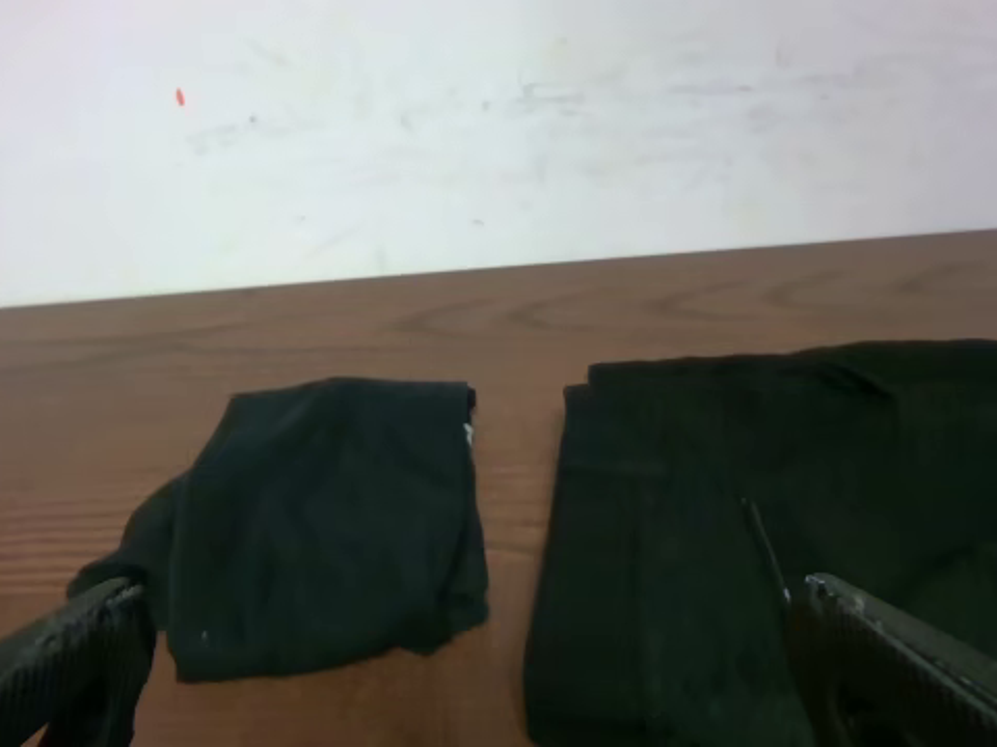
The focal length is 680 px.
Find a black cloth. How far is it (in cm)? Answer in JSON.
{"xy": [304, 550], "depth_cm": 29.2}
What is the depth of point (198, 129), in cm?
52.9
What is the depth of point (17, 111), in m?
0.52
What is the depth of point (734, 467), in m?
0.35
